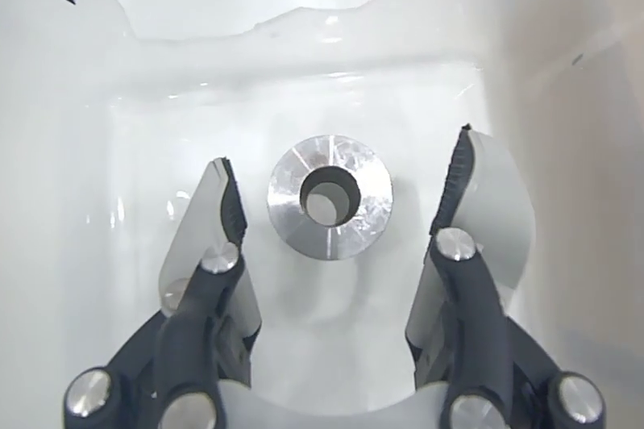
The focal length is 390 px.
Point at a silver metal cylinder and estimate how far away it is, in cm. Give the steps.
Pixel: (329, 196)
Edge pixels: (267, 197), (392, 197)
Size in pixels = 392 - 267 = 125 px
Physical size ≈ 3.7 cm
Distance from the camera = focal length × physical size / size in pixels = 390 × 3.7 / 125 = 11.5 cm
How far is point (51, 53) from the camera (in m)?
0.13
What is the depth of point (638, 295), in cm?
10.6
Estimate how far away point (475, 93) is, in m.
0.18
